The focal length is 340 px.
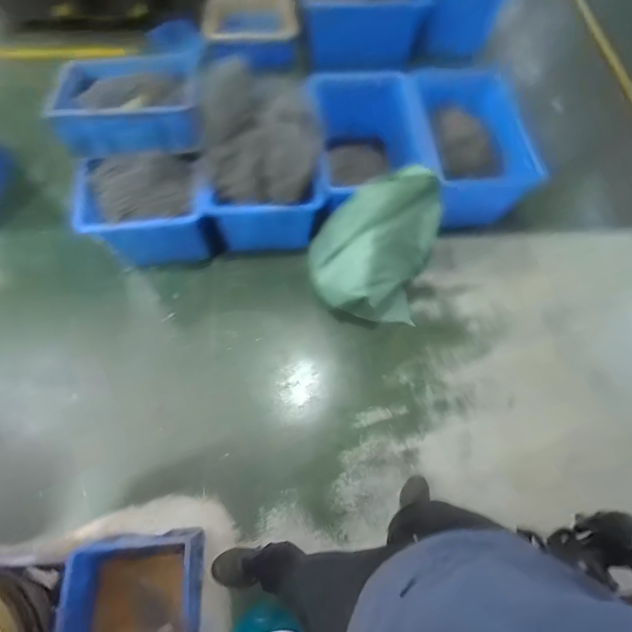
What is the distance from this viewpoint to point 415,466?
4.097 feet

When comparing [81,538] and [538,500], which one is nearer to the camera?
[538,500]

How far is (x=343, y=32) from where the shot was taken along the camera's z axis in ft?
5.482

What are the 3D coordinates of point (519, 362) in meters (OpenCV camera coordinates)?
(0.825, 0.188, 1.379)

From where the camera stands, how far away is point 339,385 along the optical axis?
4.461 ft

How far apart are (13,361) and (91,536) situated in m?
0.702

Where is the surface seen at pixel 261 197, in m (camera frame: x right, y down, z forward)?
(-0.200, -0.440, 1.262)

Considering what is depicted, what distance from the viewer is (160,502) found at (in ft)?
3.956

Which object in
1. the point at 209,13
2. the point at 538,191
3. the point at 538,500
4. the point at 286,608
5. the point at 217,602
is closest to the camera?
the point at 538,500

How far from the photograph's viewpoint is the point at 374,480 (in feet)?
4.081

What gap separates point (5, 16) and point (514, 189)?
2.721 m

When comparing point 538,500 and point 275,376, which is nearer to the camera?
point 538,500

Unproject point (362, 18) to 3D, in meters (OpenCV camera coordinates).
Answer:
(0.222, -1.407, 1.613)

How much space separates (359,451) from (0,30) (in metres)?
2.813

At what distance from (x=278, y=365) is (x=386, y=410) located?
0.463 m

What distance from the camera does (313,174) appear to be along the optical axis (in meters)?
1.262

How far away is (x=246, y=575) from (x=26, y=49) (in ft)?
9.277

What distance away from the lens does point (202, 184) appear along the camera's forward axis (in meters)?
1.258

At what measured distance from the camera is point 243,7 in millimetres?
1567

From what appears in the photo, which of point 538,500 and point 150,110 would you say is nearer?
point 538,500

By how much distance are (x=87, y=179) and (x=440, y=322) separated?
4.671 feet

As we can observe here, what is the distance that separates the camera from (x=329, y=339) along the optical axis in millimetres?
1394

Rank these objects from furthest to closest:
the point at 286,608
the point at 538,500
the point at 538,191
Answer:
the point at 538,191, the point at 286,608, the point at 538,500
